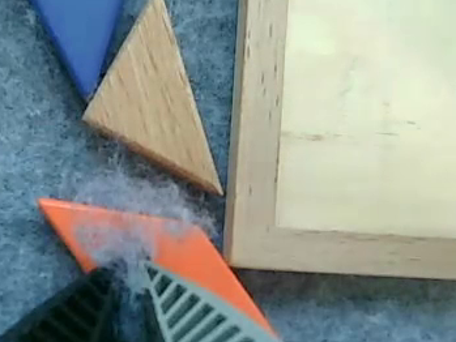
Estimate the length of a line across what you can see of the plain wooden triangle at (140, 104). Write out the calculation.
True size ≈ 2.4 cm
Edge pixels: (85, 122), (191, 89)
Size in pixels = √((191 - 85)² + (122 - 89)²) = 111 px
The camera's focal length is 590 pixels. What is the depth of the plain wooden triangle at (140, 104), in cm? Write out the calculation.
Depth = focal length · true size / size in pixels = 590 · 2.4 / 111 = 12.8 cm
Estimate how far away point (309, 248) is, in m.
0.128
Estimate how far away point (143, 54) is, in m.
0.126
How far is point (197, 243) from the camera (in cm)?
12.5
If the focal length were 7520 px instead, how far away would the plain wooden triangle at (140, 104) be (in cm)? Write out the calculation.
Depth = focal length · true size / size in pixels = 7520 · 2.4 / 111 = 162.6 cm
